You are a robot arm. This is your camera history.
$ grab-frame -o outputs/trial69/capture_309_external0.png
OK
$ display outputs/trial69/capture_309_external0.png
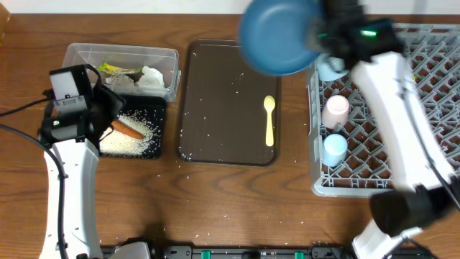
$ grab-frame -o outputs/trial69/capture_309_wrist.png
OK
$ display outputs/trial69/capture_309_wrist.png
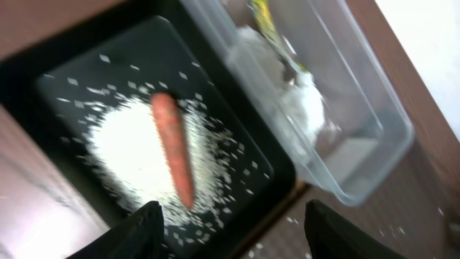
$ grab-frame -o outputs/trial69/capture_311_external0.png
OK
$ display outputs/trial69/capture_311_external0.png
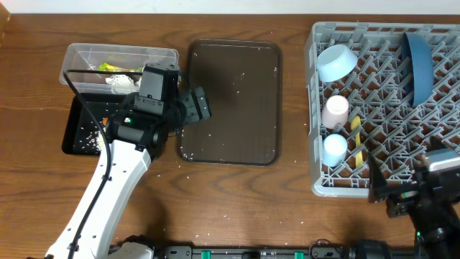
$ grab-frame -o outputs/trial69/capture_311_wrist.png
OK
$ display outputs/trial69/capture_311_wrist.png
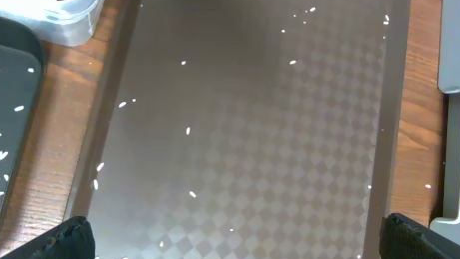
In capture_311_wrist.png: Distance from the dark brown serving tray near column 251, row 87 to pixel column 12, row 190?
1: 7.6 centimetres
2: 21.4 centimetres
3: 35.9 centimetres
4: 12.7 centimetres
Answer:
2
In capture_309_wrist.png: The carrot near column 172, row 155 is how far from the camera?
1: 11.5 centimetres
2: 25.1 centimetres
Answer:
2
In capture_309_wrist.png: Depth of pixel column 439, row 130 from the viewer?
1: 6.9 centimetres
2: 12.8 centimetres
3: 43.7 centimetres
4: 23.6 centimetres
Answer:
3
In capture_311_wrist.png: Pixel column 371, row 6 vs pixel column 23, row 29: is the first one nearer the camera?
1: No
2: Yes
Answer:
1
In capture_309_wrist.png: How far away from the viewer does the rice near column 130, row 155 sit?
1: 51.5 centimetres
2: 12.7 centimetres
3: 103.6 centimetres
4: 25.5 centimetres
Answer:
4
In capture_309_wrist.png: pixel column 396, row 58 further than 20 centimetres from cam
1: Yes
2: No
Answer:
1
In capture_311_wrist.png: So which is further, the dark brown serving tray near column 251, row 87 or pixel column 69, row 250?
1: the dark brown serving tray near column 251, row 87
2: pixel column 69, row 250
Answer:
1
